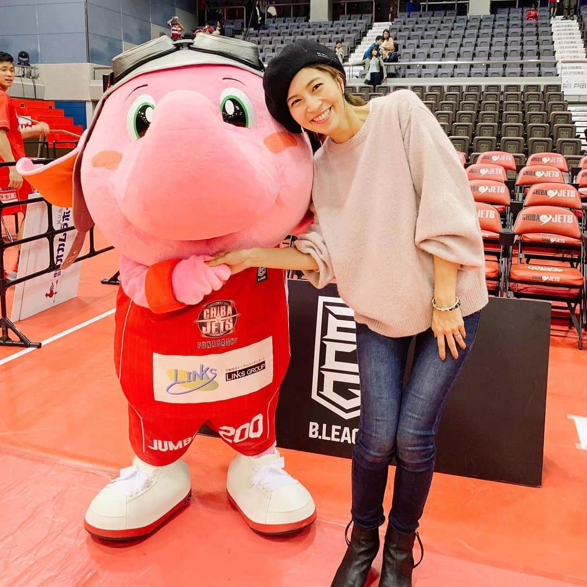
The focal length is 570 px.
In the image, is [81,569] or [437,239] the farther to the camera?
[81,569]

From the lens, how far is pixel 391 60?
41.9 ft

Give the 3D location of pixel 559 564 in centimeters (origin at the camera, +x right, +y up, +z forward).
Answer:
(84, -86, 182)

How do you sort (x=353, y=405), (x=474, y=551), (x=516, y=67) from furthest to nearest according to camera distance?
(x=516, y=67)
(x=353, y=405)
(x=474, y=551)

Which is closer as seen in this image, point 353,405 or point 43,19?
point 353,405

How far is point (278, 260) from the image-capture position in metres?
1.57

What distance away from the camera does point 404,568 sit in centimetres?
163

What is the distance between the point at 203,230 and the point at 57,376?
2.18m

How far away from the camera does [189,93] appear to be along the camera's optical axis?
1.32 m

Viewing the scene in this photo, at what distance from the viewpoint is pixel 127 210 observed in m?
1.40

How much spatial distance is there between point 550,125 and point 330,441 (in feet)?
24.8

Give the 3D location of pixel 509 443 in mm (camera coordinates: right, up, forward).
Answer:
(861, -597, 2279)

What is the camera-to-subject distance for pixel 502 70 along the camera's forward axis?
12844 millimetres

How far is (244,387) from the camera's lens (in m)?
1.83

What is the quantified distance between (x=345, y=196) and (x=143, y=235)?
0.56 m

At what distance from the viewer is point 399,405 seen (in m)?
1.56

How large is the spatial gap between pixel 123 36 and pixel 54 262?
14.0 meters

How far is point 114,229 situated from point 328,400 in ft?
4.04

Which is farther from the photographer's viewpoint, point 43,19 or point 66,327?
point 43,19

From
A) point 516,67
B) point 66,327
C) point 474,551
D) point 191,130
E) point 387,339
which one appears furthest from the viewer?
point 516,67

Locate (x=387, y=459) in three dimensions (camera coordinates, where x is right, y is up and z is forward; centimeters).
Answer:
(26, -46, 158)

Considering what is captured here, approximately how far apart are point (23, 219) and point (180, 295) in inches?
115

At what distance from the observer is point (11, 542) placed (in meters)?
1.87
